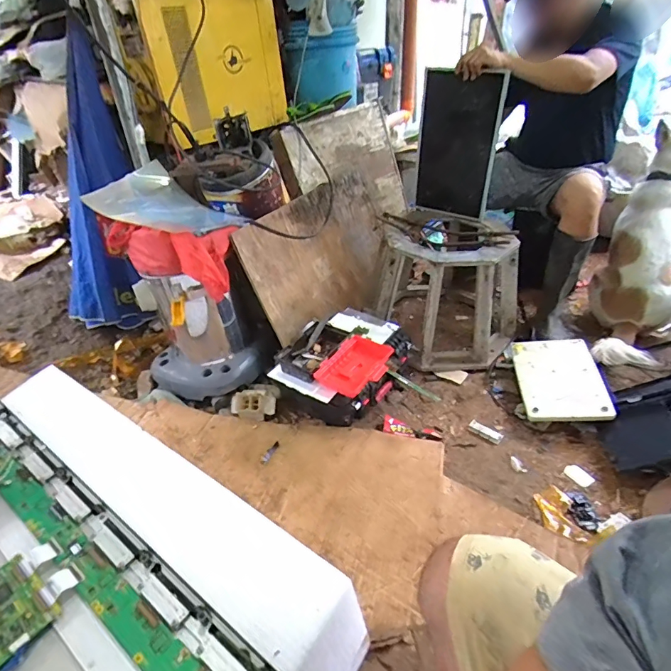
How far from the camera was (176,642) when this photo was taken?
48.6 centimetres

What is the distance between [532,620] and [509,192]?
1492 millimetres

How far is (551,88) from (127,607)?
1571mm

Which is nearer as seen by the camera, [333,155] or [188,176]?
[188,176]

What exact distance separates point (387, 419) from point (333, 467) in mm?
219

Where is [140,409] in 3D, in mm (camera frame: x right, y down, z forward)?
(-583, 220, 1302)

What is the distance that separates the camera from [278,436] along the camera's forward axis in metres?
1.182

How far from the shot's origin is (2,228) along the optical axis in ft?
6.923

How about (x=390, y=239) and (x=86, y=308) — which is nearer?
(x=390, y=239)

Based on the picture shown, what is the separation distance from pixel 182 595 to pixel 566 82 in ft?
4.803

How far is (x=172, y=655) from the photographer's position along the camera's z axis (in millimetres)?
476

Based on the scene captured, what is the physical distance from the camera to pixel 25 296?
1794 mm

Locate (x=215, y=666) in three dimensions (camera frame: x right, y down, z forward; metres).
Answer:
(-0.128, 0.351, 0.463)

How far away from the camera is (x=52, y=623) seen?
0.514 metres

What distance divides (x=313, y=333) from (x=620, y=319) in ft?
3.447

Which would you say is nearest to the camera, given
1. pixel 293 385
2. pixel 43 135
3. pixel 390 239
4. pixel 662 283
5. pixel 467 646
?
pixel 467 646

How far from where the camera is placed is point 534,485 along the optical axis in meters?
1.018

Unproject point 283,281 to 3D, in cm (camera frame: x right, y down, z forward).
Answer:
(-16.0, -16.7, 133.7)

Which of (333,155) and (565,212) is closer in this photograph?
(565,212)

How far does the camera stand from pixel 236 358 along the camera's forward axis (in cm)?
135.7

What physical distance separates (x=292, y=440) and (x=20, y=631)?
2.320 feet

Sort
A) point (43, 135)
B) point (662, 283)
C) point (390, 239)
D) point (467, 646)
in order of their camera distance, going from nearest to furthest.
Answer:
point (467, 646), point (390, 239), point (662, 283), point (43, 135)

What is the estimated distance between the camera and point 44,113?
1.607 m
